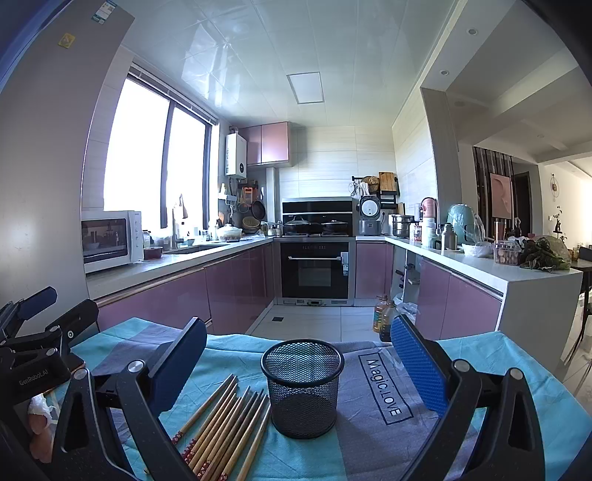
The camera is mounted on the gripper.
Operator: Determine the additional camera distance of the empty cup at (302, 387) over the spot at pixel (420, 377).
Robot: approximately 0.11 m
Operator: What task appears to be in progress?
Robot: The grippers appear to be about to place the loose chopsticks into the black mesh holder.
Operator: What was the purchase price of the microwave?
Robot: The photo cannot show that.
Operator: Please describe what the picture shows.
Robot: The picture shows a kitchen with purple cabinets and white counters, with robotic grippers in the foreground above a cloth-covered surface holding a black mesh container and a bunch of chopsticks.
